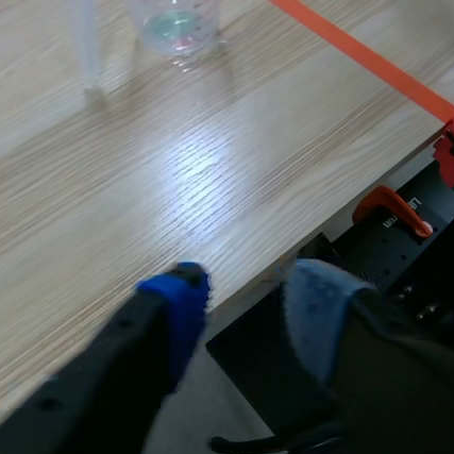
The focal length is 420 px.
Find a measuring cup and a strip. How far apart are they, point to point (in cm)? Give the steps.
Measuring cup: pixel (174, 27), depth ≈ 33.1 cm
Strip: pixel (414, 89), depth ≈ 33.2 cm
Gap across the image ≈ 19.8 cm
Depth gap = 33.2 − 33.1 = 0.1 cm
Straight-line distance = √(gap across the image² + depth gap²) = √(19.8² + 0.1²) = 19.8 cm
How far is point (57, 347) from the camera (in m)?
0.26
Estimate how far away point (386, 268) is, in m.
0.50
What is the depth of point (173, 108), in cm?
33.5
